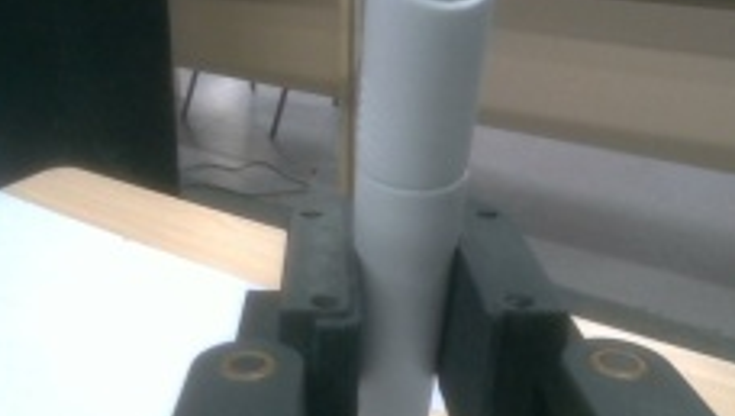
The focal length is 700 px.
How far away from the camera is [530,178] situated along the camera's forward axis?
2.39m

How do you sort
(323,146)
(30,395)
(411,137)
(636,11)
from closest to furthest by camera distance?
1. (411,137)
2. (30,395)
3. (636,11)
4. (323,146)

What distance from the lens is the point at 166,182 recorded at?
150.3 cm

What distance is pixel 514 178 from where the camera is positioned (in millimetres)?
2381

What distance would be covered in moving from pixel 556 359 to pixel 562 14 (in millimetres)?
1557

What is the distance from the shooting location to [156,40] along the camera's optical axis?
4.487ft

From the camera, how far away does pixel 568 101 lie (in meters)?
1.61

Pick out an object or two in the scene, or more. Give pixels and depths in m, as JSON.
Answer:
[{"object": "white tube", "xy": [417, 191], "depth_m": 0.080}]

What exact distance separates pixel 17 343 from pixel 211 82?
9.150ft

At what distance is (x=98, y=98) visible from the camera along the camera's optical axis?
4.455ft

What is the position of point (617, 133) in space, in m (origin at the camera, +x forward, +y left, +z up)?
(1.599, -0.556, 0.166)

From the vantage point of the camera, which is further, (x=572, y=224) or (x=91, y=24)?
(x=572, y=224)

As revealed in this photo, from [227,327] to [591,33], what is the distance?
1.32 meters

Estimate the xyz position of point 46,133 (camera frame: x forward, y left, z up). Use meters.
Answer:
(1.259, 0.593, 0.137)

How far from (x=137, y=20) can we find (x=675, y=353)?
1.20 meters

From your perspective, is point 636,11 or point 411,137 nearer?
point 411,137

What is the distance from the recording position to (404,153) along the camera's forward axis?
0.08 meters

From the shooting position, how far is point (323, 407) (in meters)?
0.07
